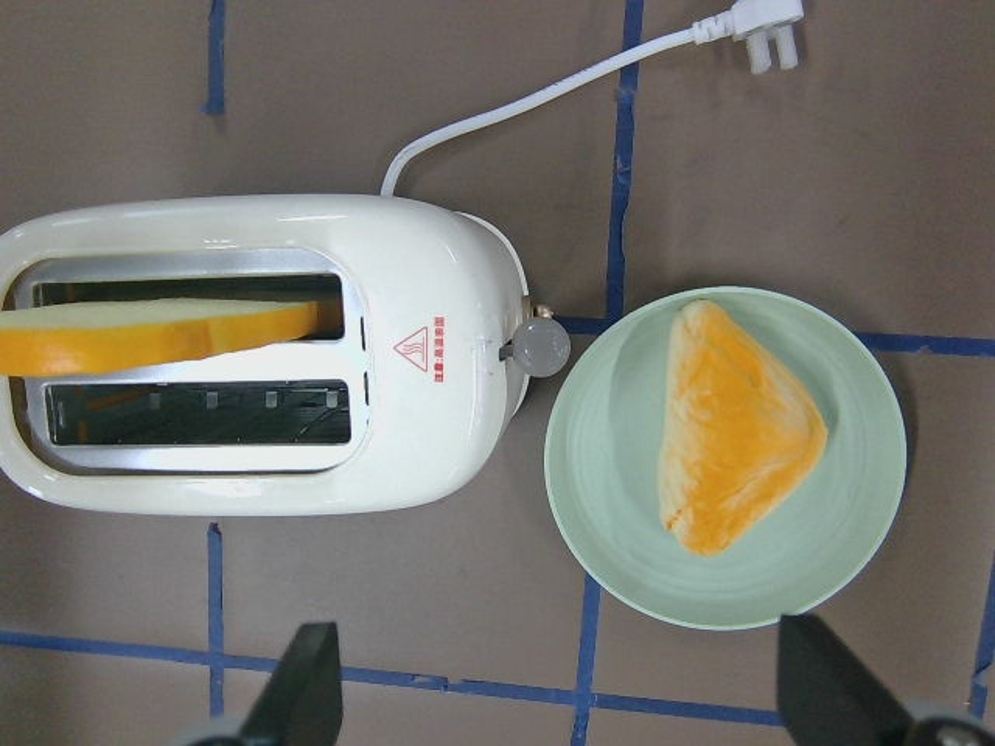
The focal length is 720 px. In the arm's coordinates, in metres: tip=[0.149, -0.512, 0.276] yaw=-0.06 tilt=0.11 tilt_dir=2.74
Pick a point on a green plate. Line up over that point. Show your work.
Green plate: pixel (802, 552)
Spot straight below the gripper: (568, 436)
Offset right in the image ≈ 0.135 m
Offset up in the image ≈ -0.071 m
Image right, in the arm's axes = (cos(yaw), sin(yaw)) = (cos(-0.06), sin(-0.06)) = (0.998, -0.060)
Image up, in the arm's axes = (-sin(yaw), cos(yaw)) = (0.060, 0.998)
Move = offset right × image right + offset up × image up = 0.135 × (0.998, -0.060) + (-0.071) × (0.060, 0.998) = (0.130, -0.079) m
Goal = tip + move = (0.149, -0.512) + (0.130, -0.079) = (0.279, -0.591) m
Distance to move = √(0.130² + (-0.079)²) = 0.152 m
Lined up before moving (within 0.02 m)? 0.152 ≥ 0.02, so no
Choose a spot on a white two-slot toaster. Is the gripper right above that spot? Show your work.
White two-slot toaster: pixel (378, 412)
Spot straight below the gripper: (568, 436)
Offset right in the image ≈ -0.071 m
Offset up in the image ≈ 0.035 m
Image right, in the arm's axes = (cos(yaw), sin(yaw)) = (cos(-0.06), sin(-0.06)) = (0.998, -0.060)
Image up, in the arm's axes = (-sin(yaw), cos(yaw)) = (0.060, 0.998)
Move = offset right × image right + offset up × image up = -0.071 × (0.998, -0.060) + 0.035 × (0.060, 0.998) = (-0.069, 0.039) m
Goal = tip + move = (0.149, -0.512) + (-0.069, 0.039) = (0.080, -0.473) m
Distance to move = √((-0.069)² + 0.039²) = 0.079 m
Lined up (within 0.02 m)? 0.079 ≥ 0.02, so no
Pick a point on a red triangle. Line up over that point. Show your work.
Red triangle: pixel (412, 348)
Spot straight below the gripper: (568, 436)
Offset right in the image ≈ -0.056 m
Offset up in the image ≈ 0.059 m
Image right, in the arm's axes = (cos(yaw), sin(yaw)) = (cos(-0.06), sin(-0.06)) = (0.998, -0.060)
Image up, in the arm's axes = (-sin(yaw), cos(yaw)) = (0.060, 0.998)
Move = offset right × image right + offset up × image up = -0.056 × (0.998, -0.060) + 0.059 × (0.060, 0.998) = (-0.052, 0.062) m
Goal = tip + move = (0.149, -0.512) + (-0.052, 0.062) = (0.097, -0.450) m
Distance to move = √((-0.052)² + 0.062²) = 0.081 m
Lined up before moving (within 0.02 m)? 0.081 ≥ 0.02, so no
